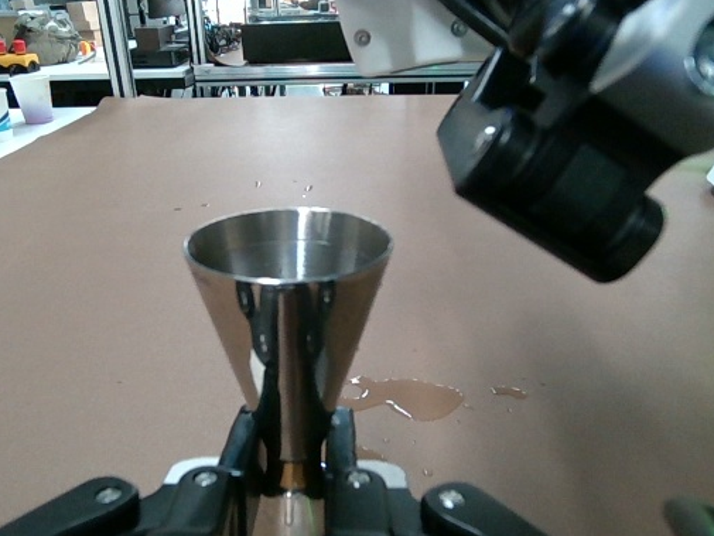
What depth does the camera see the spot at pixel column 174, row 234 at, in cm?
Close to 54.4 cm.
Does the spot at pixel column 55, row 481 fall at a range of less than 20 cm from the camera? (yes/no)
No
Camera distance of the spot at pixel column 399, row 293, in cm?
Depth: 43.7 cm.
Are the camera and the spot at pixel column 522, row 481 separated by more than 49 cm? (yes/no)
No
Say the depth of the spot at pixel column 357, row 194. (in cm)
That's 64.5 cm.
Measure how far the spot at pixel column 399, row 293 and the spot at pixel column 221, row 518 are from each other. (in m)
The distance is about 0.338 m.
